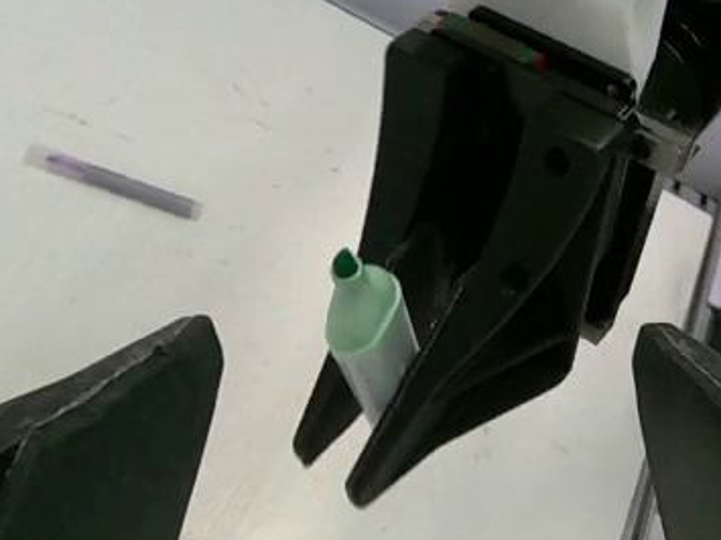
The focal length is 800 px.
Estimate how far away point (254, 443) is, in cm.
46.3
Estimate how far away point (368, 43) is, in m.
0.742
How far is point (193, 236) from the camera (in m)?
0.541
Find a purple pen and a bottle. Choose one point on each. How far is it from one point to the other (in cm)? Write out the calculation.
Purple pen: at (53, 161), depth ≈ 53.8 cm
Bottle: at (370, 327), depth ≈ 17.8 cm
Gap across the image ≈ 26.4 cm
Depth gap = 53.8 - 17.8 = 36.0 cm
Straight-line distance = sqrt(gap across the image^2 + depth gap^2) = sqrt(26.4^2 + 36.0^2) = 44.6 cm
